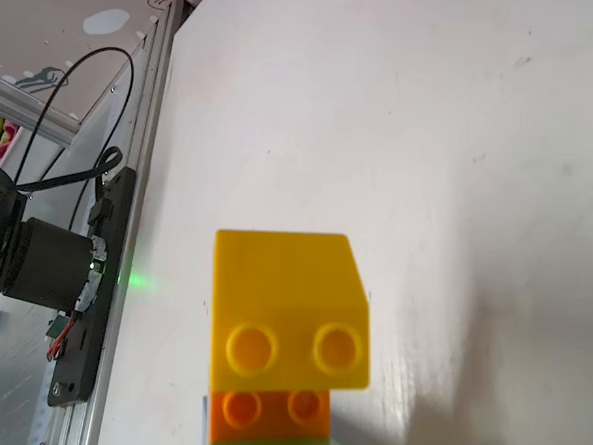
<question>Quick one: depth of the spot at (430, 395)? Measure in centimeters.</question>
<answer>13.3 cm</answer>
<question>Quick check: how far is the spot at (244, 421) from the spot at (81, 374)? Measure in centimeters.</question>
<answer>28.2 cm</answer>
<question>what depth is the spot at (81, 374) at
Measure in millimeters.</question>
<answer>317 mm</answer>
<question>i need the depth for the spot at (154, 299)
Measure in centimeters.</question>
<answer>29.5 cm</answer>
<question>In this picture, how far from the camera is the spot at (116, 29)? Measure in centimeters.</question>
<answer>56.1 cm</answer>
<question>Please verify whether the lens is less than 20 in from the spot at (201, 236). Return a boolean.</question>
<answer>true</answer>
